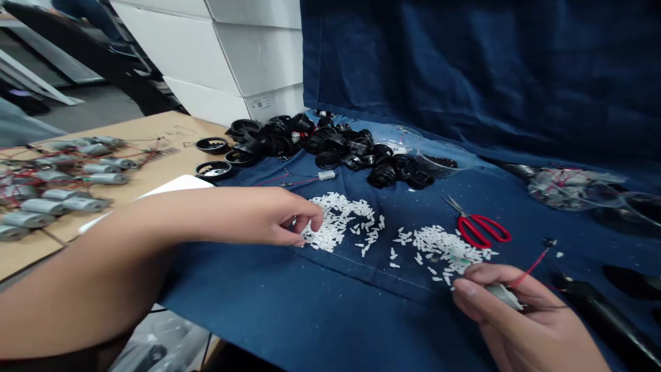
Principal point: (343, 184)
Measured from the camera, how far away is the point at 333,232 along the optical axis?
26.6 cm

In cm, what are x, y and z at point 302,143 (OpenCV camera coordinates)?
(-10.3, -13.6, 40.6)

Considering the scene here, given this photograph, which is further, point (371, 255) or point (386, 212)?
point (386, 212)

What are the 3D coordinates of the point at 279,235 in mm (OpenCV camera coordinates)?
(-71, 75, 177)

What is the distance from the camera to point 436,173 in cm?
39.2

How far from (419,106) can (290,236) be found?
0.454 metres

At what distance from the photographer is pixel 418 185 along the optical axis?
1.223 feet

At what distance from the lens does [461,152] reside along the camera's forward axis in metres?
0.489

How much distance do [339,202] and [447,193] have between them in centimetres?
25.4

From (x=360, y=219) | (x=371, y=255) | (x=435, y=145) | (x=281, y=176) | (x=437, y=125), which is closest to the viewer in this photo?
(x=371, y=255)

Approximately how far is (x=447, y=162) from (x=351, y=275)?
41.2 centimetres

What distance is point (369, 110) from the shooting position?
0.433 m

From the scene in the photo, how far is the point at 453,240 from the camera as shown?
0.283 m

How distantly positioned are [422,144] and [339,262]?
1.584ft

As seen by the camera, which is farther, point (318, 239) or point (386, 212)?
point (386, 212)

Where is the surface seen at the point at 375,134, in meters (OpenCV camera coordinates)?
(0.103, -0.214, 0.528)

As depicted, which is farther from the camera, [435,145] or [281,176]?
[435,145]

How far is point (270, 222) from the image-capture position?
0.164 meters

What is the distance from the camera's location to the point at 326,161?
36.8cm

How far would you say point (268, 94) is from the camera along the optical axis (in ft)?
1.281

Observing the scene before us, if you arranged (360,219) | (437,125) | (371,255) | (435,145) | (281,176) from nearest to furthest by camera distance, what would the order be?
(371,255)
(360,219)
(281,176)
(437,125)
(435,145)

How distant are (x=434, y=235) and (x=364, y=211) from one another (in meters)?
0.134

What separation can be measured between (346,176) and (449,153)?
0.335 meters
